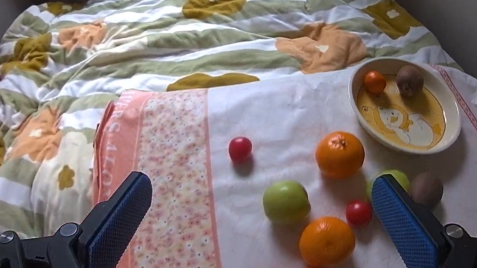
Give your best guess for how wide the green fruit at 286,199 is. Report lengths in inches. 1.9 in
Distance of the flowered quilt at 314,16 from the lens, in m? 0.867 m
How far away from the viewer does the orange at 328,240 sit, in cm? 22.3 cm
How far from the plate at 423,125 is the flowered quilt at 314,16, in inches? 24.2 in
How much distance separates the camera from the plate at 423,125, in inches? 14.0 in
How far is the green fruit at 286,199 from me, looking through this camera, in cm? 25.5 cm
